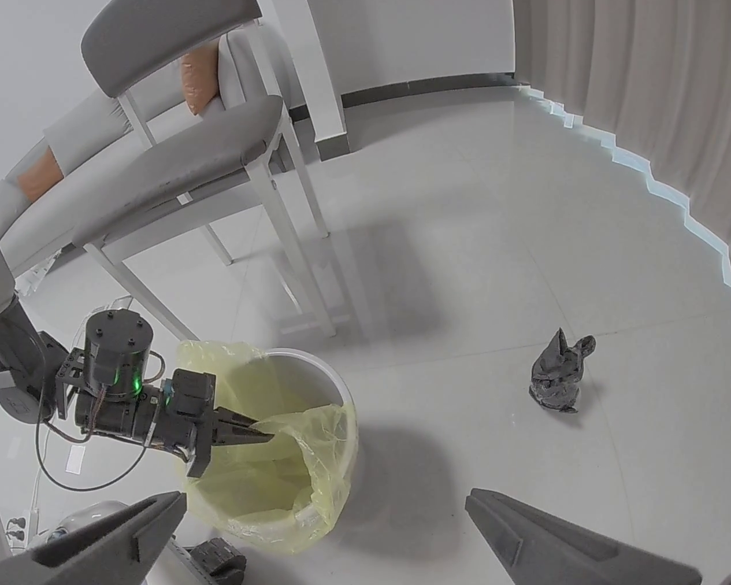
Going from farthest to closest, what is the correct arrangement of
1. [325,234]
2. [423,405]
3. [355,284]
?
1. [325,234]
2. [355,284]
3. [423,405]

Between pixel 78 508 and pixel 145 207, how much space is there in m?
0.82

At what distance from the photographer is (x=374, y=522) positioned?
1.342ft

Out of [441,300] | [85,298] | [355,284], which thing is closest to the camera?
[441,300]

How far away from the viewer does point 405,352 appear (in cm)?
62.0

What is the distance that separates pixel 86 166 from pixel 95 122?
0.35m

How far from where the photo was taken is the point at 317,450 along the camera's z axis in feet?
0.85

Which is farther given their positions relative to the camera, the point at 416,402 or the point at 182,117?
the point at 182,117

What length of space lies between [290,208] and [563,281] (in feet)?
2.97

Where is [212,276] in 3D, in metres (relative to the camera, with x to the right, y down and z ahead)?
(-0.505, -0.068, 0.926)

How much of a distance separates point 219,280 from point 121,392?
30.04 inches

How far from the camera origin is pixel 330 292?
77.5 centimetres

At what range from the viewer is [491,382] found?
546 mm

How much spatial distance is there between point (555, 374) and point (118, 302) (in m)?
1.40

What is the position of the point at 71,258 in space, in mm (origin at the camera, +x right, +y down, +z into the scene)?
(-1930, -324, 1457)

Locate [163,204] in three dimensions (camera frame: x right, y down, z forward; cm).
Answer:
(-28.6, -13.9, 37.6)

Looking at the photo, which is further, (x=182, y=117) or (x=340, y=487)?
(x=182, y=117)

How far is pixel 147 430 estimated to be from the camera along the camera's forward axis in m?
0.21

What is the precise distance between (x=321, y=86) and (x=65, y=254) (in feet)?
6.85

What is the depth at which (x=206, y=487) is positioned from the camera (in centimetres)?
26.5

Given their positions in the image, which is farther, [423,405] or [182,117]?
[182,117]

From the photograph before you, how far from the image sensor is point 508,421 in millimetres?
491

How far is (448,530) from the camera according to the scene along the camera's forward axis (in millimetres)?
385
